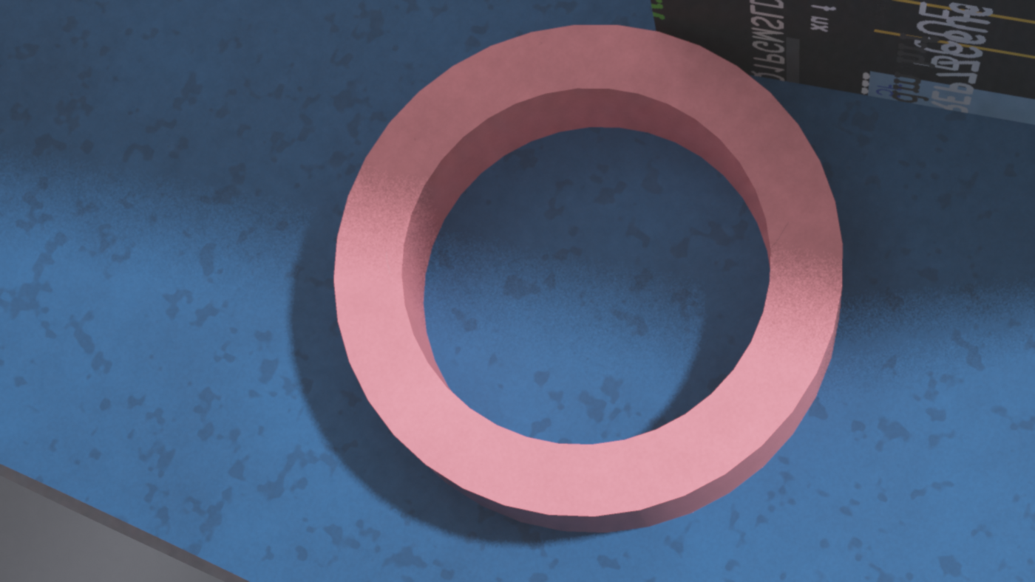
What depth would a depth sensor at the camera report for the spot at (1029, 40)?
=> 36.6 centimetres.
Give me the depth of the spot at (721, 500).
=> 39.7 centimetres.
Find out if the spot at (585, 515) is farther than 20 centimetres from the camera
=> Yes.
